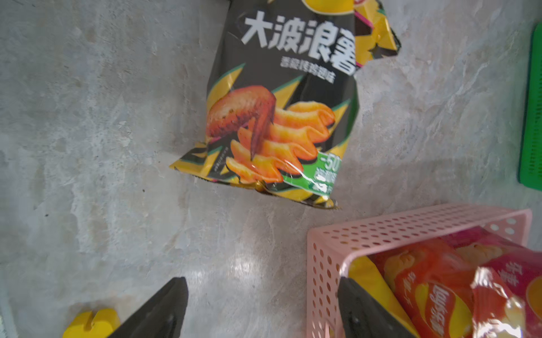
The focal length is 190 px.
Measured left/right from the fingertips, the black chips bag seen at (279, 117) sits 1.2 cm to the right.
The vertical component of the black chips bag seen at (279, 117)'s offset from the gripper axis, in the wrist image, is 6.1 cm up.
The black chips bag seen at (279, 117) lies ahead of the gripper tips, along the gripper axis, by 8.3 cm.
